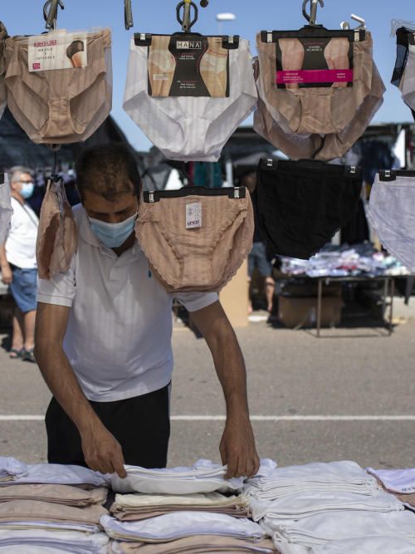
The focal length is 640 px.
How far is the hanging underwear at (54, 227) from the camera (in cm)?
198.1
